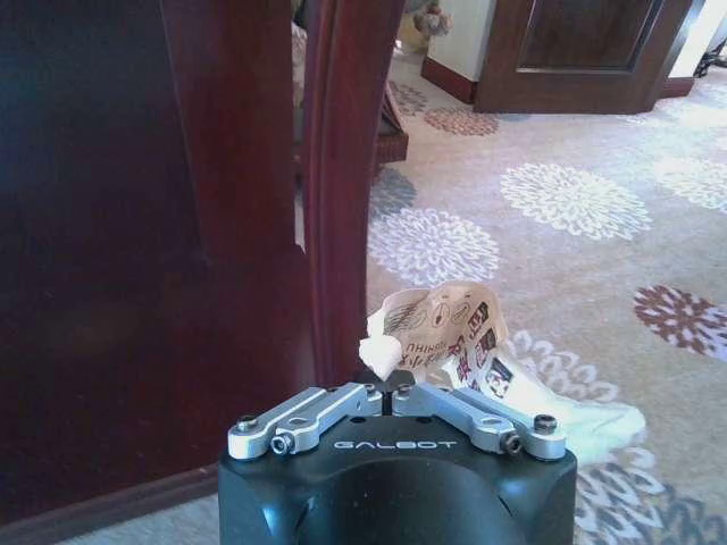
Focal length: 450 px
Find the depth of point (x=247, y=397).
Approximately 65.4 cm.
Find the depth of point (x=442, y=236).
Approximately 113.2 cm.
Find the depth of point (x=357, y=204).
Approximately 47.3 cm.
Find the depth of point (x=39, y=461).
Approximately 56.5 cm.
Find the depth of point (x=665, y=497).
Approximately 64.7 cm.
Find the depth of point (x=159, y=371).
Approximately 67.5 cm.
